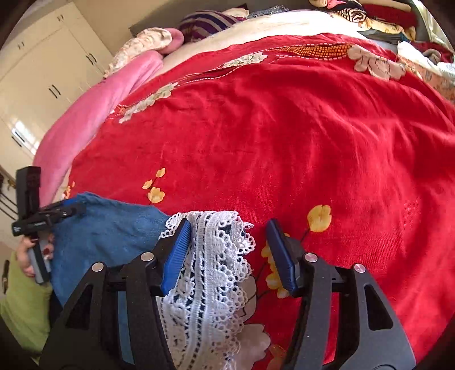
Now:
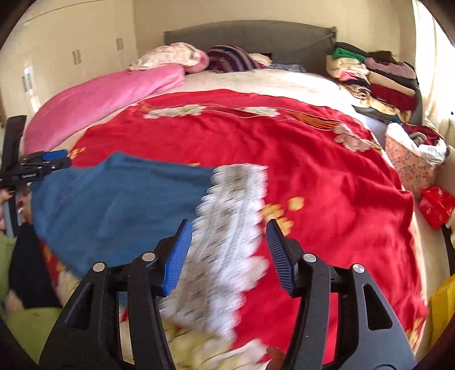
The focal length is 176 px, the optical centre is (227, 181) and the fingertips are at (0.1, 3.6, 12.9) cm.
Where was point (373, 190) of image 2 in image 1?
[439, 145]
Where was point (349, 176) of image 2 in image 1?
[399, 126]
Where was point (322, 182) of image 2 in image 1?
[362, 149]
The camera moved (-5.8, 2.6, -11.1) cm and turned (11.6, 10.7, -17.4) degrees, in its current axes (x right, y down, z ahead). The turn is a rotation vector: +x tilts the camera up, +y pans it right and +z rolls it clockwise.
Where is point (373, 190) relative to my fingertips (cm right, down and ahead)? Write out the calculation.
Same point in image 1: (439, 145)
Lens distortion: too large to triangulate
Estimated depth ~ 20.6 cm
Right of the camera ~ 23.1 cm
Down from the camera ~ 1.3 cm
Offset = (right, down, depth) - fingertips = (23.1, 1.3, 20.6) - (0.1, 3.6, 12.9) = (23.0, -2.3, 7.7) cm
Is that point where the fingertips would close? no
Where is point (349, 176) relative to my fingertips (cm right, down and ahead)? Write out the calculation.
Same point in image 1: (399, 126)
Lens distortion: noticeable, but triangulation still works here
With the camera's turn undone = (399, 126) rotated by (-11.6, -10.7, 17.4) degrees = (345, 208)
Shift in y = 208 - 176 = 32 px
Pixels from centre = 208 - 181 = 27 px
Depth = (focal length * move down - pixels from centre * move ahead) / shift = (176 * 2.6 - 27 * (-11.1)) / 32 = (457.6 - (-299.7)) / 32 = 757.3 / 32 = 23.7 cm
Right of the camera ~ 19.9 cm
Down from the camera ~ -0.9 cm
Offset = (right, down, depth) - fingertips = (19.9, -0.9, 23.7) - (0.1, 3.6, 12.9) = (19.8, -4.5, 10.8) cm
Is that point where the fingertips would close? no
